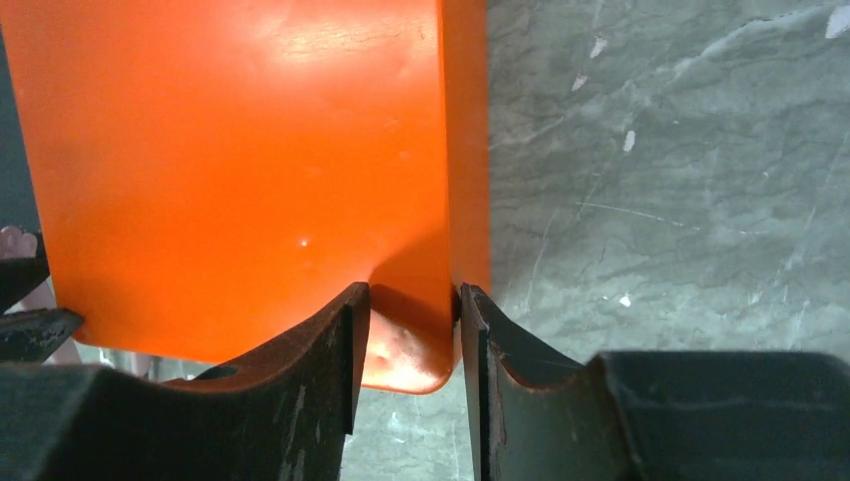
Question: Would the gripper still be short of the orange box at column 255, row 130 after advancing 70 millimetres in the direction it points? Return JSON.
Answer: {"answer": false}

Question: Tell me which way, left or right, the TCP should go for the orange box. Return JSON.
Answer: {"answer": "left"}

